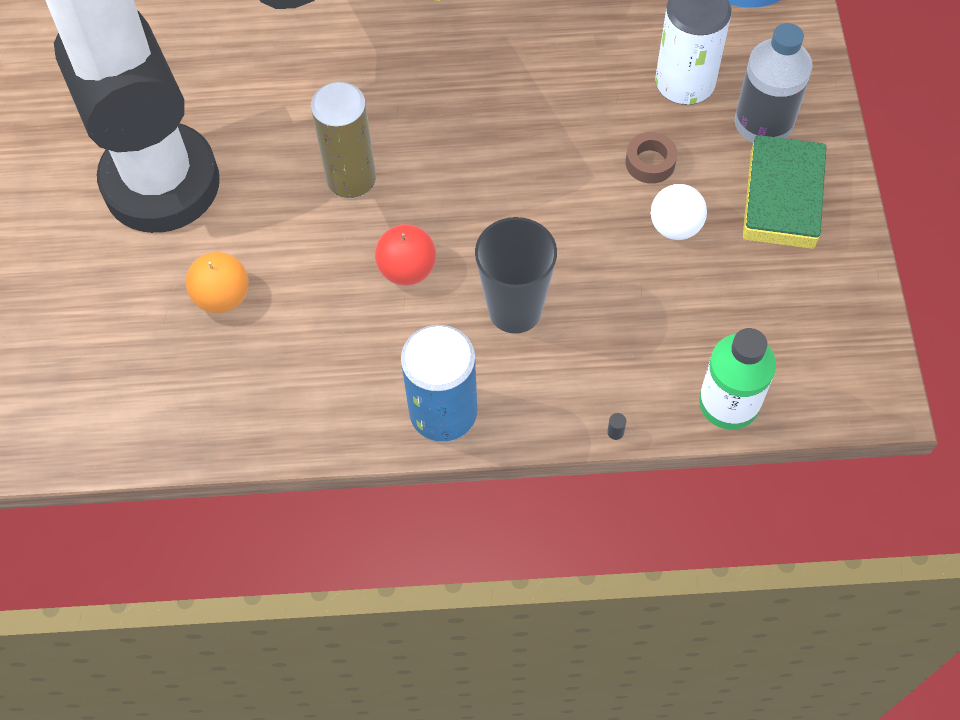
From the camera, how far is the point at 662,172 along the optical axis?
1.396 meters

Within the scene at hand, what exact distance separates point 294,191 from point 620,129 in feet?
1.170

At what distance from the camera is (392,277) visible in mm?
1327

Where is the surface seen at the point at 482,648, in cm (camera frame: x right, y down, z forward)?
(0.2, 25.2, 116.7)

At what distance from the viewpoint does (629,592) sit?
1.056 meters

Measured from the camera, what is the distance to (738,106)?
1421 millimetres

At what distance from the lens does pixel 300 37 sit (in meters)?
1.508

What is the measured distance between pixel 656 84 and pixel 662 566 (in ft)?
2.457

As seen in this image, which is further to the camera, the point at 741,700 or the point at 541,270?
the point at 741,700

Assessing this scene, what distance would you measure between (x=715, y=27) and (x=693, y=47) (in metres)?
0.031

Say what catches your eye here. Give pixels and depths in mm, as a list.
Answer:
- sponge (785,192): 1369 mm
- bottle (774,85): 1343 mm

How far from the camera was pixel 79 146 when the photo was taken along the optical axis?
144.5 centimetres

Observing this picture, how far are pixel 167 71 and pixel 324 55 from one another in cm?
29.1

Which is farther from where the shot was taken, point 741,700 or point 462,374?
point 741,700

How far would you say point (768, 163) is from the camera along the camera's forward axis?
1386mm

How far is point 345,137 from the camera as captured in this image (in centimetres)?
131.0

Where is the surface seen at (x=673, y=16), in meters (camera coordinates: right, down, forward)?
(0.197, -0.349, 1.357)

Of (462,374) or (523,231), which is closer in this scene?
(462,374)
